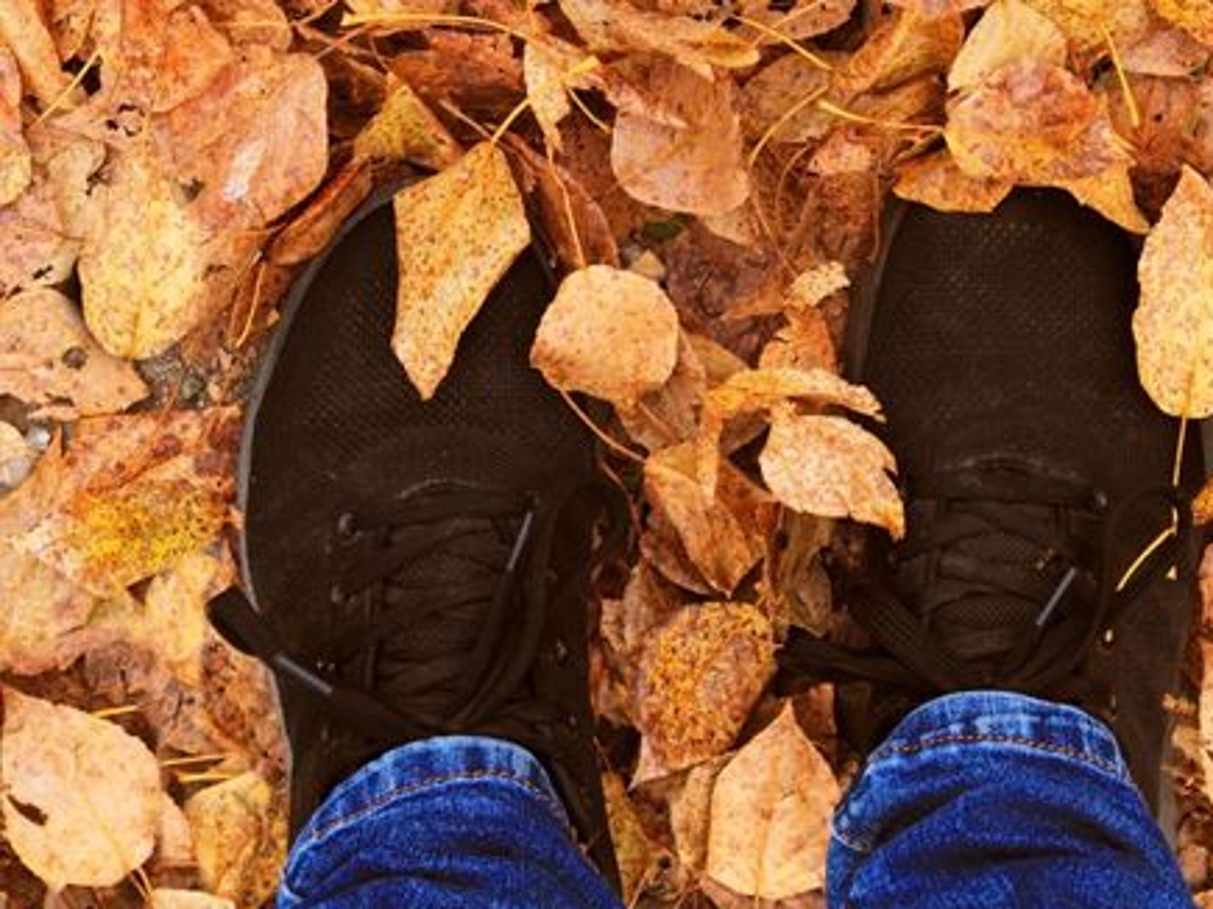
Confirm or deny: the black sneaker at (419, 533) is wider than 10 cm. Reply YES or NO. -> YES
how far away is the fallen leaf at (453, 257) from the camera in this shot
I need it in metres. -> about 0.730 m
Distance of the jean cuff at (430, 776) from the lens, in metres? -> about 0.716 m
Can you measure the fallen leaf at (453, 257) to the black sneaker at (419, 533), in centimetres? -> about 8.8 cm
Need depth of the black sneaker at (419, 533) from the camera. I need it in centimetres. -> about 75.8 cm
